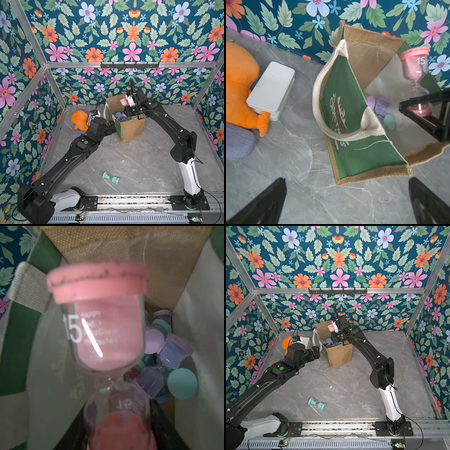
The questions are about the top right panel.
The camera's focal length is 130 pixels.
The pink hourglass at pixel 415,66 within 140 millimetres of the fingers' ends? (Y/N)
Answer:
N
